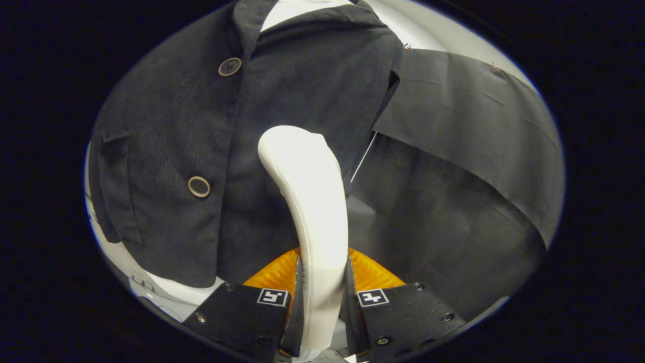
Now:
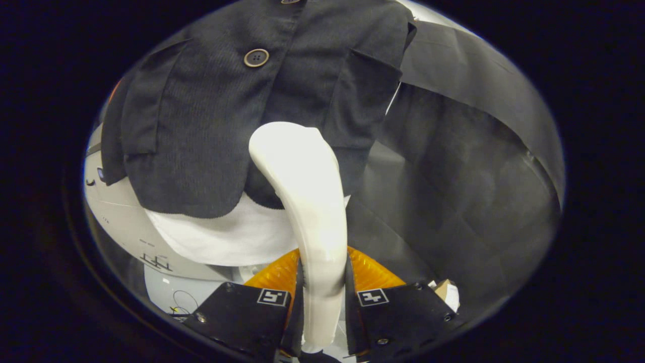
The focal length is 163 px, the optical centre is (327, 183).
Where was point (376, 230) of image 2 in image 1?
hidden
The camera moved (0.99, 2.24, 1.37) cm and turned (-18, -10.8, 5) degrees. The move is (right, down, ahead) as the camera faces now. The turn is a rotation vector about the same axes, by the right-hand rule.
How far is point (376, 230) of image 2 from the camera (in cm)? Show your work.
In image 1: hidden, so can't triangulate
Depth by eye: about 79.6 cm
